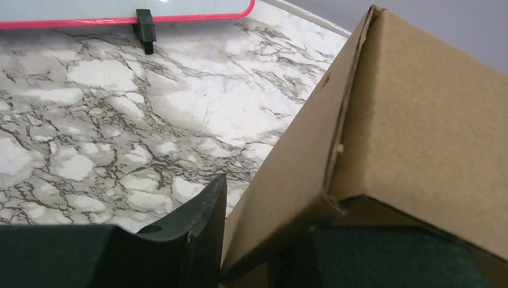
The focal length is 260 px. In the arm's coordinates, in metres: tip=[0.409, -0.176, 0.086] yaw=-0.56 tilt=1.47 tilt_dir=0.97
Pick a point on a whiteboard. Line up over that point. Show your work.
Whiteboard: pixel (23, 13)
Going straight down, the gripper lands at: (243, 179)
Error right in the image ≈ -0.180 m
Error up in the image ≈ 0.147 m
Image right, in the arm's axes = (cos(yaw), sin(yaw)) = (cos(-0.56), sin(-0.56)) = (0.847, -0.531)
Image up, in the arm's axes = (-sin(yaw), cos(yaw)) = (0.531, 0.847)
Move = error right × image right + error up × image up = -0.180 × (0.847, -0.531) + 0.147 × (0.531, 0.847) = (-0.074, 0.220) m
Goal = tip + move = (0.409, -0.176) + (-0.074, 0.220) = (0.335, 0.044) m
Distance to move = √((-0.074)² + 0.220²) = 0.232 m
Lined up to begin with (within 0.02 m)? 0.232 ≥ 0.02, so no
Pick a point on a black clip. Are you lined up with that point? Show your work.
Black clip: pixel (145, 27)
Going straight down, the gripper lands at: (243, 179)
Error right in the image ≈ -0.091 m
Error up in the image ≈ 0.173 m
Image right, in the arm's axes = (cos(yaw), sin(yaw)) = (cos(-0.56), sin(-0.56)) = (0.847, -0.531)
Image up, in the arm's axes = (-sin(yaw), cos(yaw)) = (0.531, 0.847)
Move = error right × image right + error up × image up = -0.091 × (0.847, -0.531) + 0.173 × (0.531, 0.847) = (0.015, 0.195) m
Goal = tip + move = (0.409, -0.176) + (0.015, 0.195) = (0.424, 0.019) m
Distance to move = √(0.015² + 0.195²) = 0.196 m
Lined up (within 0.02 m)? 0.196 ≥ 0.02, so no
